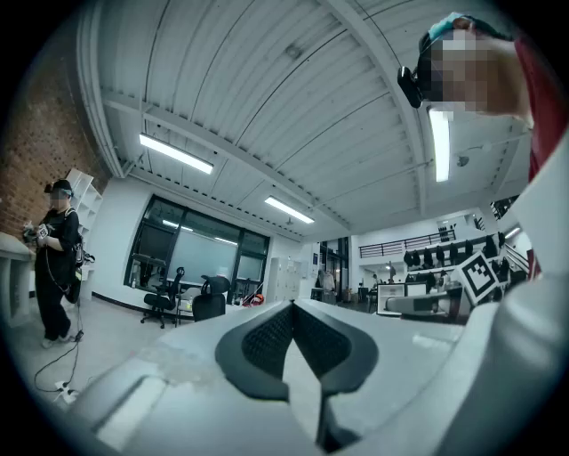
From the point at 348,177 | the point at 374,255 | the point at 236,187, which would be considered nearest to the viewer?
the point at 348,177

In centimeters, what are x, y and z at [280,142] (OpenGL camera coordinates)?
(-10.0, 117.0, -158.4)

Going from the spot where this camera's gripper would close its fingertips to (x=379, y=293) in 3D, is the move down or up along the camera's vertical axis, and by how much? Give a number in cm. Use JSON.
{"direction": "down", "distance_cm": 85.4}

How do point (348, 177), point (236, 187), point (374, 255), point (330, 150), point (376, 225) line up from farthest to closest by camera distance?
point (374, 255) > point (376, 225) > point (236, 187) > point (348, 177) > point (330, 150)

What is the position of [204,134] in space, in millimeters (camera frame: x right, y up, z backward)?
(-1084, 1246, -1342)

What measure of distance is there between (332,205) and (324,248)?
2919 mm

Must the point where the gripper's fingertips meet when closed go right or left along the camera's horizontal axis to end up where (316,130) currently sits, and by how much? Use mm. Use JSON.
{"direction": "right", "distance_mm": 325}

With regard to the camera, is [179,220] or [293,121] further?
[179,220]

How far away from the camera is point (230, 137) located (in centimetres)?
152.6

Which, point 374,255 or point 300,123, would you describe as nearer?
point 300,123

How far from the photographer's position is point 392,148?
132.7cm

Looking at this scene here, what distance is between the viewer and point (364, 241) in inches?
236.84

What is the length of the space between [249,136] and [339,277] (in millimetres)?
5917

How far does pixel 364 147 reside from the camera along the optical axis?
56.66 inches

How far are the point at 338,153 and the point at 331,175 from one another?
16.64 inches

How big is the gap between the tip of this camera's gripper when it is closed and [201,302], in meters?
1.047

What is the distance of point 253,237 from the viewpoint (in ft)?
13.508

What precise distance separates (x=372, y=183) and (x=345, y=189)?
495 mm

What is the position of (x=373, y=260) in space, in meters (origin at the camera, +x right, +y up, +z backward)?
(3.970, -1.350, -5.528)

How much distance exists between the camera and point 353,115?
1.097 meters

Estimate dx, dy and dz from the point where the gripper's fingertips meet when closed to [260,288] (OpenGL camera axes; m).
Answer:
(-0.814, -1.635, -3.659)

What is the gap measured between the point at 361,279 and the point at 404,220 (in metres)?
4.132

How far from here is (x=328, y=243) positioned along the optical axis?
547.4 centimetres

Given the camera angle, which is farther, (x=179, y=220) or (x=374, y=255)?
(x=374, y=255)

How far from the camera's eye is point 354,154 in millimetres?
1577

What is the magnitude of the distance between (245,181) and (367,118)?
2135 millimetres

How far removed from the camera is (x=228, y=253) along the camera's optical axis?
3474mm
